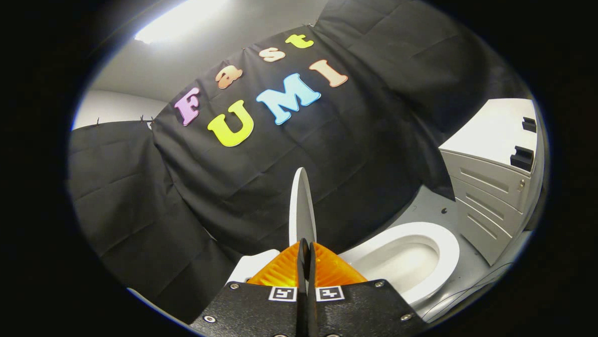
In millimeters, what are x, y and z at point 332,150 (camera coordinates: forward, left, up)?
(1012, -207, 131)

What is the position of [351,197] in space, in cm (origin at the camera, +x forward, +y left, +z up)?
(102.3, -34.0, -21.8)

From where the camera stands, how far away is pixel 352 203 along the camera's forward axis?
1025 millimetres

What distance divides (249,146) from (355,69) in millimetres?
987

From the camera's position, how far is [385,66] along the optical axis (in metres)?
0.800

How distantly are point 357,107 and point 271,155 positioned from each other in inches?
27.04

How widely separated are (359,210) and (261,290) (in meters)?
1.090

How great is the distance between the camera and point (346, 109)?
1.009 m

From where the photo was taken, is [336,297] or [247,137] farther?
[247,137]

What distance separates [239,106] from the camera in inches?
39.75

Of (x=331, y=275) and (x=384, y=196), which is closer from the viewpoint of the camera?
(x=331, y=275)

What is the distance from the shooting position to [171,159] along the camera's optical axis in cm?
92.5

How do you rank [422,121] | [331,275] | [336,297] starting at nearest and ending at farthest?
[336,297]
[331,275]
[422,121]

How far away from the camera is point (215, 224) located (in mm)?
911

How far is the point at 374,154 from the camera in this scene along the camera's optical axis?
1024 millimetres

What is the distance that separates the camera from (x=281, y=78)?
1004 mm

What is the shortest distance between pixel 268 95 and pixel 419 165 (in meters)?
1.256

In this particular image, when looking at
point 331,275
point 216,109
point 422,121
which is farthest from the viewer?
point 216,109

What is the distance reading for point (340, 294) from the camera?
0.058 m

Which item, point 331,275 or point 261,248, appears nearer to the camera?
point 331,275

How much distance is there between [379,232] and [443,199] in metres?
0.571

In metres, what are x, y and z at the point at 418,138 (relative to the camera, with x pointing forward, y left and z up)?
(0.952, -0.860, 0.259)

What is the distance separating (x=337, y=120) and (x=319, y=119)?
0.390 ft
